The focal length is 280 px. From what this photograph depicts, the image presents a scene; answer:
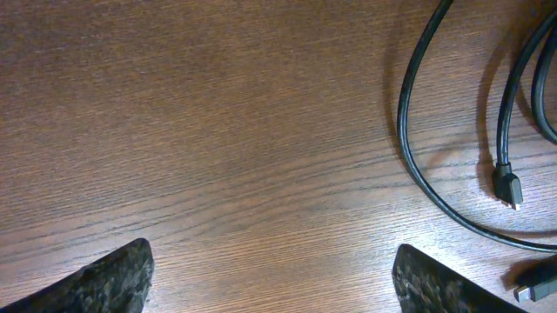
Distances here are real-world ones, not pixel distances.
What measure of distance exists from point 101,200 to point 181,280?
0.248 feet

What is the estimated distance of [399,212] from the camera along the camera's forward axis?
0.195 metres

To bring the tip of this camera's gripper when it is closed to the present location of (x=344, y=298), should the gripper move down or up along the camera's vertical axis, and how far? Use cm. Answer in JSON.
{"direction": "down", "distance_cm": 7.2}

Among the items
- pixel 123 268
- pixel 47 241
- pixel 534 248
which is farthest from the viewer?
pixel 534 248

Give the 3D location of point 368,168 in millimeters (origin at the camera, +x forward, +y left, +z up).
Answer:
(185, -59, -7)

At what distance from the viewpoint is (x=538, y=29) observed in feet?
0.534

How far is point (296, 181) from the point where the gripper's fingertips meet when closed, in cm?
9.1

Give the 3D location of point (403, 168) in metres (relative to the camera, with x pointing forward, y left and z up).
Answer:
(0.187, -0.083, -0.007)

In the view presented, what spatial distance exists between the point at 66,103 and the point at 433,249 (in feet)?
0.849

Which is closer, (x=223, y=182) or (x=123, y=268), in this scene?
(x=123, y=268)

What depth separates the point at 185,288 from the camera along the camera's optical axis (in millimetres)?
197

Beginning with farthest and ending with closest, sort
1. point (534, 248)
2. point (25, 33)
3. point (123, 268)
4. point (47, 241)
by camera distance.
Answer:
1. point (534, 248)
2. point (47, 241)
3. point (25, 33)
4. point (123, 268)

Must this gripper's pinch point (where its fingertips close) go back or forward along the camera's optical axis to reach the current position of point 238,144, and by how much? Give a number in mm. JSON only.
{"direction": "forward", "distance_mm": 79}

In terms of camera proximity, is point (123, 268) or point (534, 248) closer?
point (123, 268)

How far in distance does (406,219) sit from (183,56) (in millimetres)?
179

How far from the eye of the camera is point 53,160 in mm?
168

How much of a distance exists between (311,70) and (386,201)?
0.331 feet

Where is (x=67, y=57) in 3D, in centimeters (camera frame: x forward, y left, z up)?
(15.5, 11.8, 5.5)

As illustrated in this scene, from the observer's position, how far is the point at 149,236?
7.28 inches

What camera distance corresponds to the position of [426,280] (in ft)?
0.255

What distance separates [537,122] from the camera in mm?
181

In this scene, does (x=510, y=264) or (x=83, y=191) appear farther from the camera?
(x=510, y=264)

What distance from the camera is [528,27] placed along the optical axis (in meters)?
0.170

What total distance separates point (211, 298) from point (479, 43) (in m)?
0.243

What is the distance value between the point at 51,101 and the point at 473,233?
0.949 feet

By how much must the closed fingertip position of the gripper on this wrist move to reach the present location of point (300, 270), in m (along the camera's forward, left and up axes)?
(0.105, -0.016, -0.047)

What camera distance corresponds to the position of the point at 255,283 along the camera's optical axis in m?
0.200
